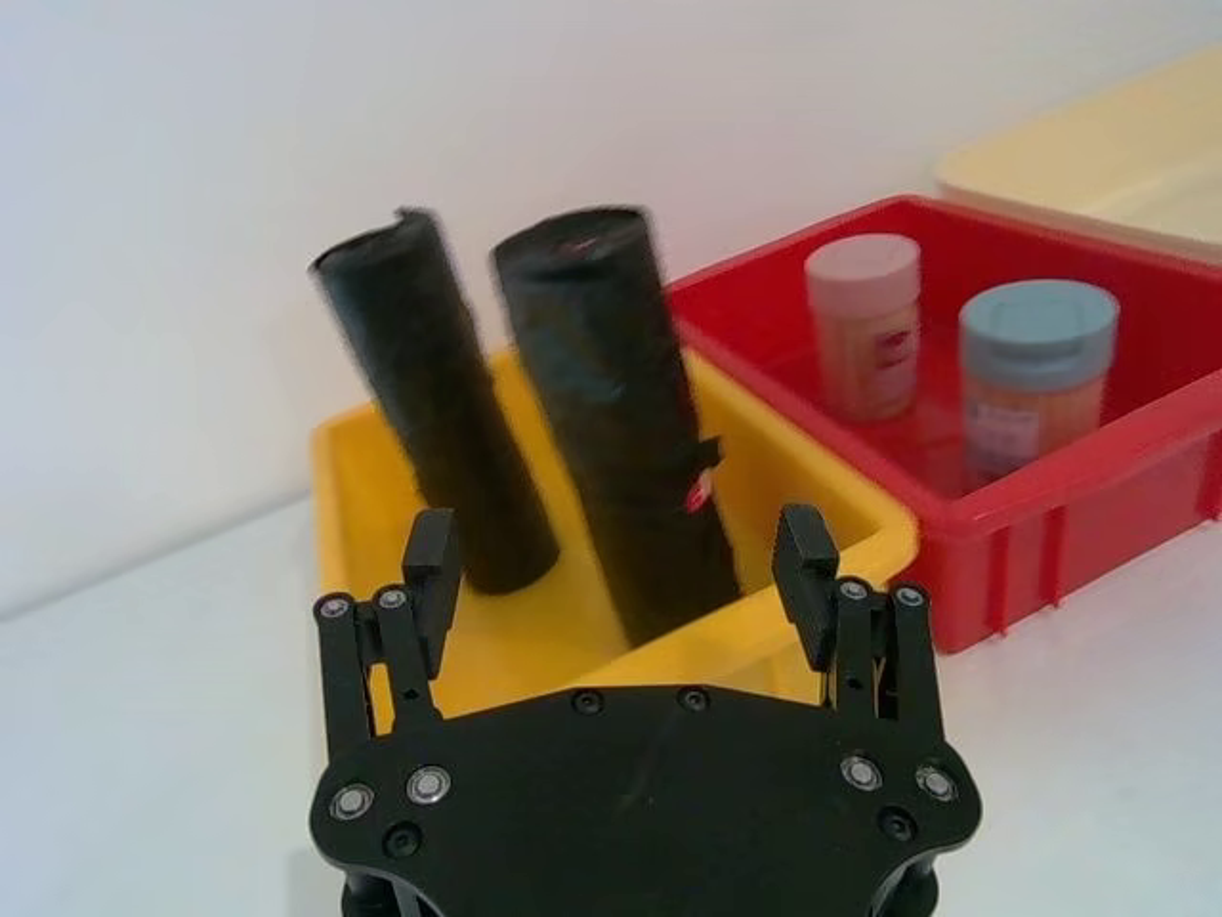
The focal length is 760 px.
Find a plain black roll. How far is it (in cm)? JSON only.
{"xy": [428, 402], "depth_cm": 27.6}
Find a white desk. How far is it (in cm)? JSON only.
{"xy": [155, 726], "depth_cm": 32.1}
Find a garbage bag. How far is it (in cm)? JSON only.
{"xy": [613, 421], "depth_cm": 21.6}
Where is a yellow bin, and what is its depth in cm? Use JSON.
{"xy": [342, 514], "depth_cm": 32.0}
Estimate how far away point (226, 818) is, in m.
0.274
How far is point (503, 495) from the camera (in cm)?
30.6
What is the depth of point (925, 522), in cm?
21.8
